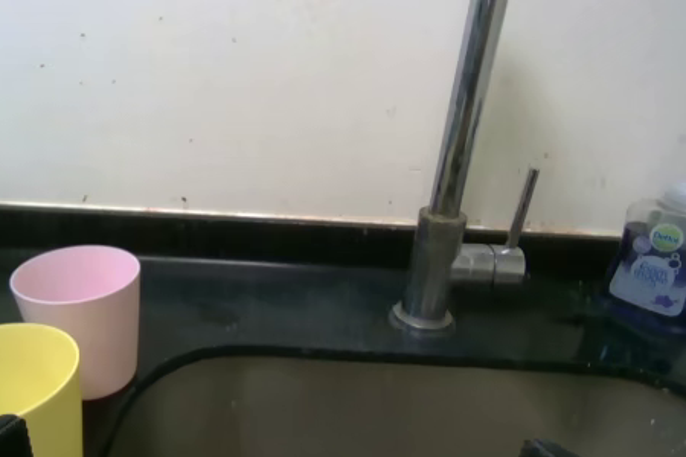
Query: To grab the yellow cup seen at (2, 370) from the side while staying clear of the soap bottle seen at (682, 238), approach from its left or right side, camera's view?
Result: left
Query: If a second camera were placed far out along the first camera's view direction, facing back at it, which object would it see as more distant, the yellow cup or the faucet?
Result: the yellow cup
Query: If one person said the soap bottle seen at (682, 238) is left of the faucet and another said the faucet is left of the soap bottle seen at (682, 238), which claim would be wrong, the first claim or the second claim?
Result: the first claim
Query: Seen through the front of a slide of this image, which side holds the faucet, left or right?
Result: right
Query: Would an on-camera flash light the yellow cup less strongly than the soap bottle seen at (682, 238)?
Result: no
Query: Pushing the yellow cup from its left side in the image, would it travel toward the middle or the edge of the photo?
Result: the middle
